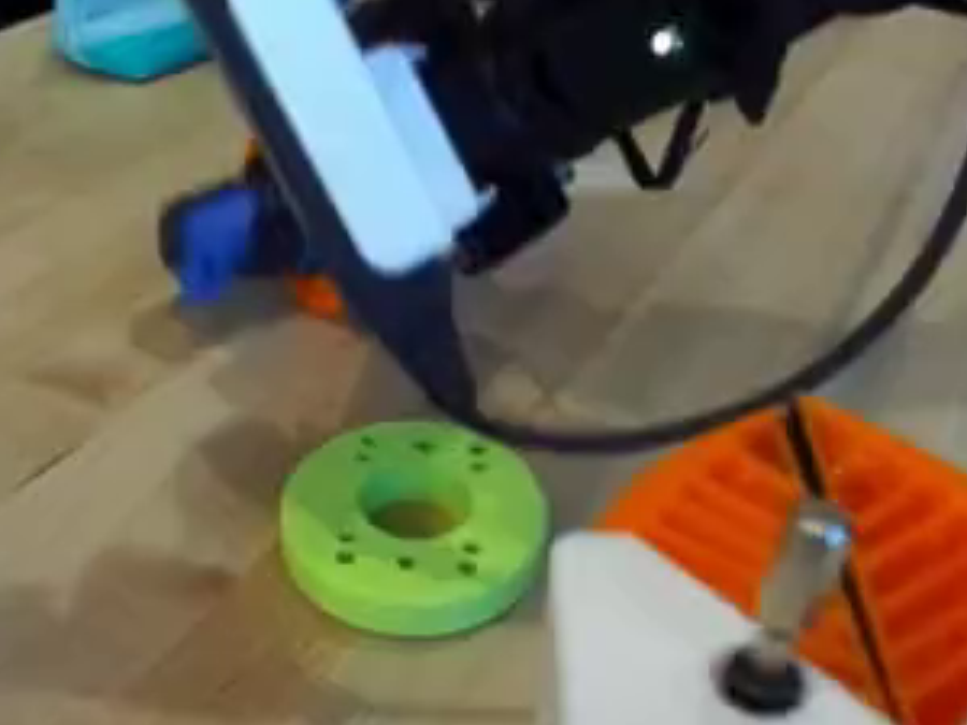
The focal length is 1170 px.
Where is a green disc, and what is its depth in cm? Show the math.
Location: (414, 501)
Opposite edges: (282, 530), (546, 530)
Span in pixels = 546 - 282 = 264 px
True span ≈ 8.5 cm
Depth = focal length * true span / span in pixels = 1170 * 8.5 / 264 = 37.7 cm
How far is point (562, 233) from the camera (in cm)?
57.6
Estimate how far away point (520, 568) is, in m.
0.371
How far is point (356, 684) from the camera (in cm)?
35.1
